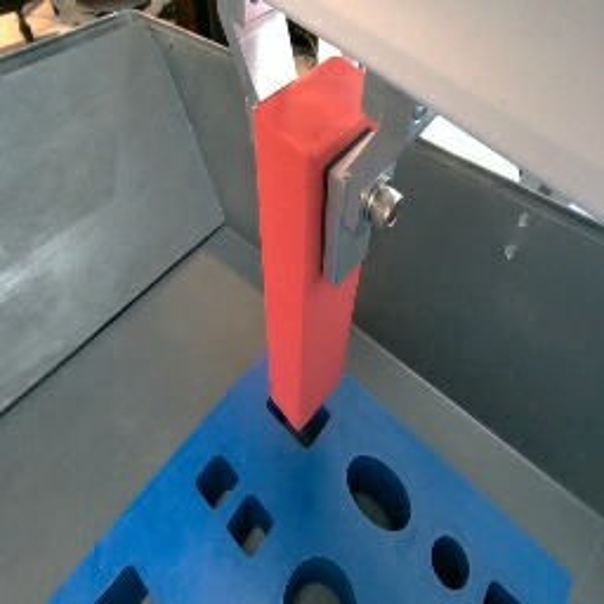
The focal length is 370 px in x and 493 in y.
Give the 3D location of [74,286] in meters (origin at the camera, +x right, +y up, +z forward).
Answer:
(-0.222, 0.012, 0.366)

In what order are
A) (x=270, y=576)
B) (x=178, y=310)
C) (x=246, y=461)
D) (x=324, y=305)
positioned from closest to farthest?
(x=324, y=305), (x=270, y=576), (x=246, y=461), (x=178, y=310)

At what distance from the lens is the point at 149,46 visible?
43.4 cm

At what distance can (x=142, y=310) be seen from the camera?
0.394m

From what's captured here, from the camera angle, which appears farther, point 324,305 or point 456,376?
point 456,376

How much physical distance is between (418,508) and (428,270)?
14.9 centimetres

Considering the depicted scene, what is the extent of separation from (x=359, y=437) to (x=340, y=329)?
9.4 centimetres

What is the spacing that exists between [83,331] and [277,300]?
0.935 ft

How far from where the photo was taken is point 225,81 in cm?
39.2

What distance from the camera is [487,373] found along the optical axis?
0.309 metres

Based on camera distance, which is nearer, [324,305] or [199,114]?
[324,305]

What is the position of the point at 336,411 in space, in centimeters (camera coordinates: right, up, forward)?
(3.1, -6.2, 27.6)

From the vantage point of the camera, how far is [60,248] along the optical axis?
0.363m

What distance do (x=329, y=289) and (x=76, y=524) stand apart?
256mm

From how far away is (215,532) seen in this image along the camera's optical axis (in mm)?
232

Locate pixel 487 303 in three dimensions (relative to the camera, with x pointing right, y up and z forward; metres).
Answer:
(0.154, -0.001, 0.294)

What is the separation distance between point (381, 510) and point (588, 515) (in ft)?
0.534

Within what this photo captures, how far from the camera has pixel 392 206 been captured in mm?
115

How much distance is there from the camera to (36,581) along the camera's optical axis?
0.861 feet

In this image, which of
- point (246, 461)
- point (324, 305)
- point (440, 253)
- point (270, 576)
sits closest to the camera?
point (324, 305)

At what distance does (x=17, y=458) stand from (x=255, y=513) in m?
0.214

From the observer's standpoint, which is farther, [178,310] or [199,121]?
[199,121]

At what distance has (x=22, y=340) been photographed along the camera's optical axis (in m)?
0.339
